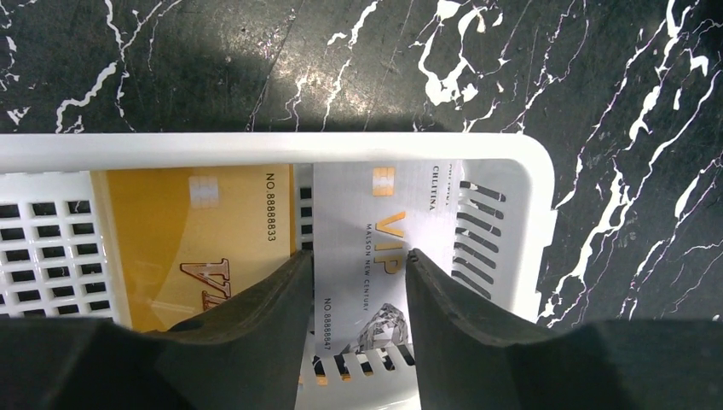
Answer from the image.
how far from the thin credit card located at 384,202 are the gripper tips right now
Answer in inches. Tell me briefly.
1.0in from the fingertips.
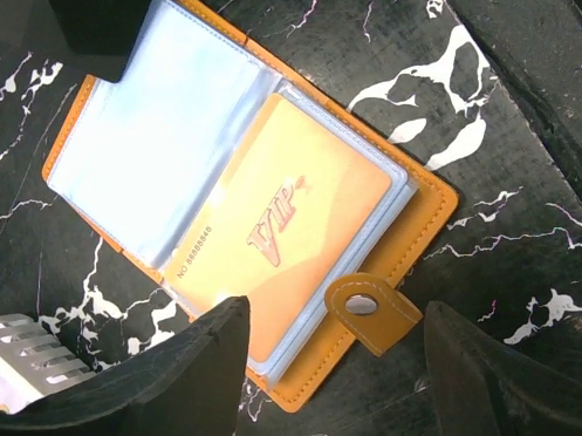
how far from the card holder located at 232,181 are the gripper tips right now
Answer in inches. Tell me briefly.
2.7in from the fingertips.
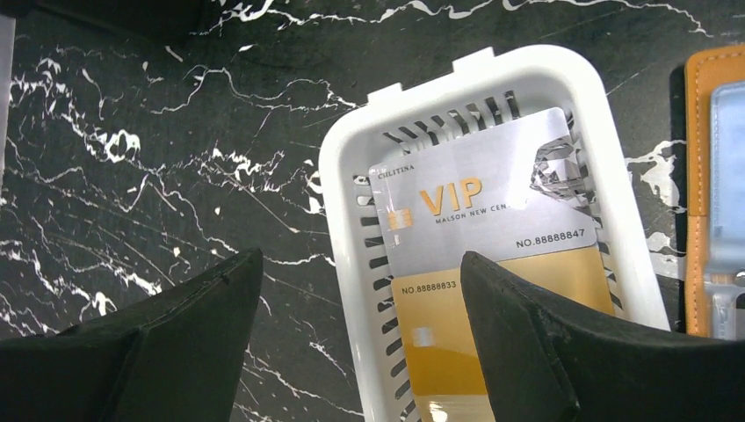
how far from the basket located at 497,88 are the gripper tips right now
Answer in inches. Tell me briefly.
3.2in from the fingertips.
